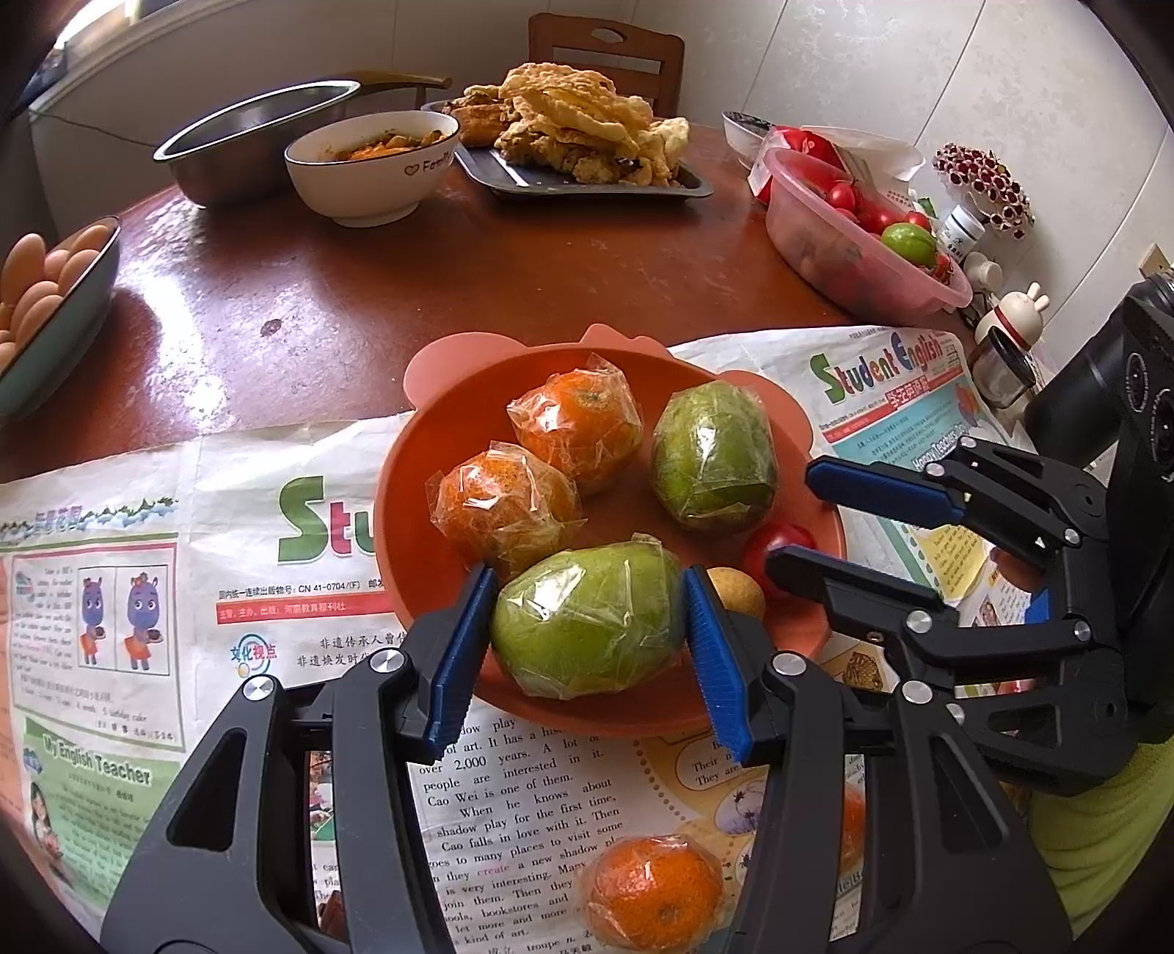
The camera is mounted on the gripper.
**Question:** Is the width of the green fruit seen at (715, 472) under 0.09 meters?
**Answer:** yes

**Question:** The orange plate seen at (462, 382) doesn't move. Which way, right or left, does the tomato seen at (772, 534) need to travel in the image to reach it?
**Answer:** left

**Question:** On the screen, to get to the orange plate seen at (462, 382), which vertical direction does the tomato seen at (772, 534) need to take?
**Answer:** up

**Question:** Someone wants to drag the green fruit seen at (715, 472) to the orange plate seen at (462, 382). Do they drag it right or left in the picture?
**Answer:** left

